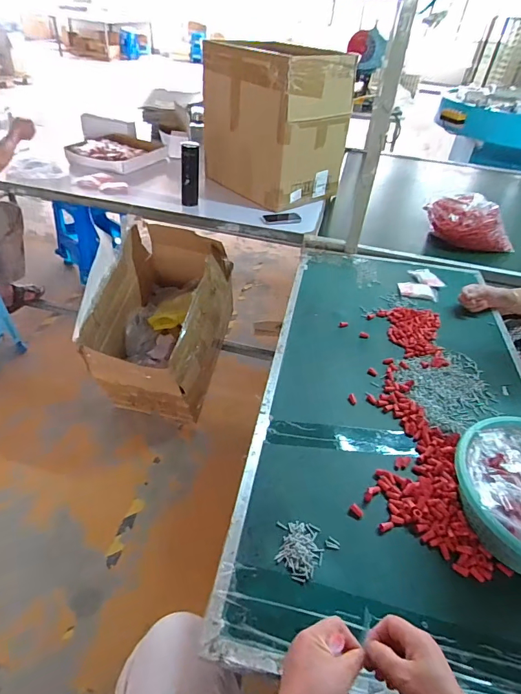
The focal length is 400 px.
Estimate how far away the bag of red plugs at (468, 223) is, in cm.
143.0
